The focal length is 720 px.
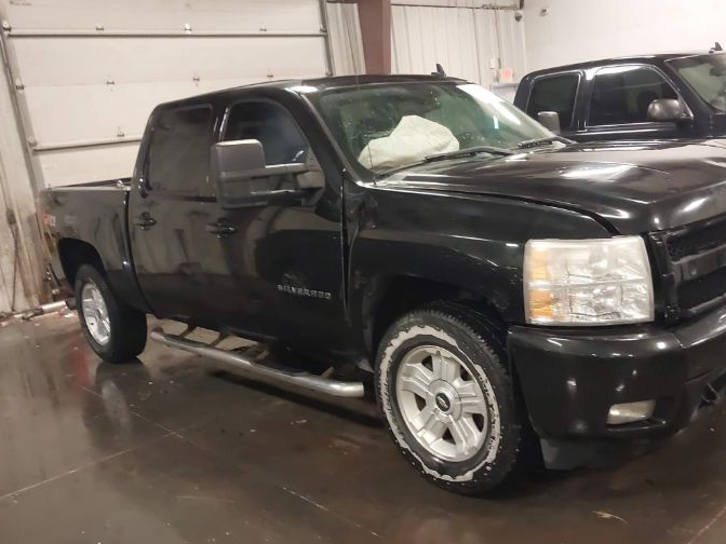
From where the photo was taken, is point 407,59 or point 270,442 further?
point 407,59

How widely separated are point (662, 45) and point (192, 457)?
9784 millimetres

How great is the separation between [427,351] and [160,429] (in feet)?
6.50

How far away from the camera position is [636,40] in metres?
11.0

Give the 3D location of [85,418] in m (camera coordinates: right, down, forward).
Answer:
(-1.71, 0.90, 4.51)

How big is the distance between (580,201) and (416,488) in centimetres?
146

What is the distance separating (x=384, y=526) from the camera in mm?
2887

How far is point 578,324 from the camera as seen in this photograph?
2481 millimetres

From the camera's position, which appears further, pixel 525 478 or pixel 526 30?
pixel 526 30

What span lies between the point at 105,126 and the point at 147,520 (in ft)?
19.6

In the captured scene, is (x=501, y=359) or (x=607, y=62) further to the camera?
(x=607, y=62)

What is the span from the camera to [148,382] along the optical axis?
502 centimetres

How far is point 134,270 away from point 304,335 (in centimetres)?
167

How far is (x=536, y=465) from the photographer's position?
3088 millimetres

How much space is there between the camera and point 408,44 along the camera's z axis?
11.2 metres

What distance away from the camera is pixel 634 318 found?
244 centimetres

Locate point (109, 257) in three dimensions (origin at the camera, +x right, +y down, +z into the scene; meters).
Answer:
(-1.72, -0.10, 4.97)

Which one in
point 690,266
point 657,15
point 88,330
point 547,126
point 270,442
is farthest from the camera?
point 657,15

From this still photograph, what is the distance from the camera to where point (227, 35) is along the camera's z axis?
9.11m

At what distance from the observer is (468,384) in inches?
112

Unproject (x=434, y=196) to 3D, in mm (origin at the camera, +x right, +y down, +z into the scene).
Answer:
(286, -298, 2864)

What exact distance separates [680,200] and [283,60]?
311 inches

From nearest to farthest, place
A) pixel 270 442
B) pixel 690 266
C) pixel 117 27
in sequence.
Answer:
pixel 690 266
pixel 270 442
pixel 117 27
